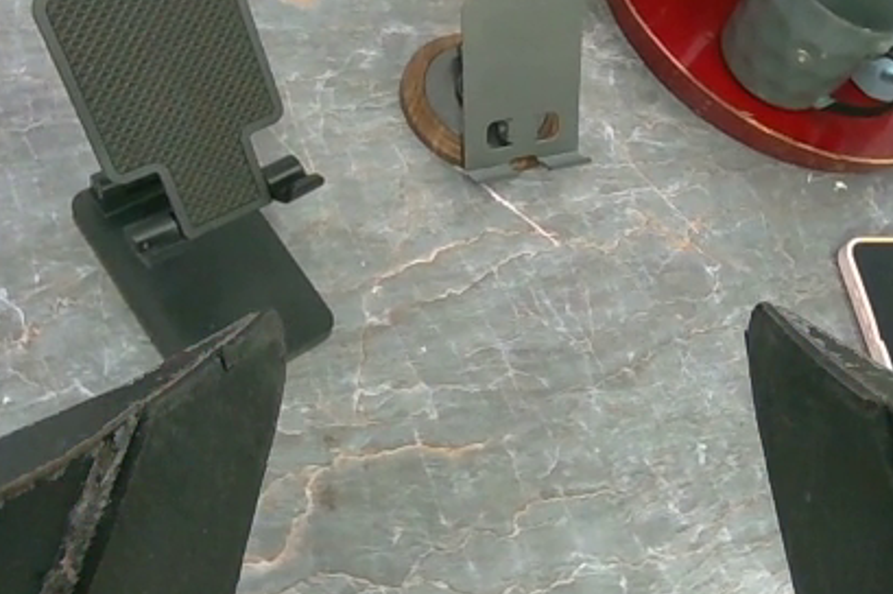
Judged by distance to the camera, the black folding stand located at x=167, y=114 versus the grey stand located at x=525, y=75 is closer.
For horizontal centring in the image, the black folding stand located at x=167, y=114 has to move to the right.
Since the black folding stand located at x=167, y=114 won't move, the grey stand located at x=525, y=75 must go to the left in the image to meet it.
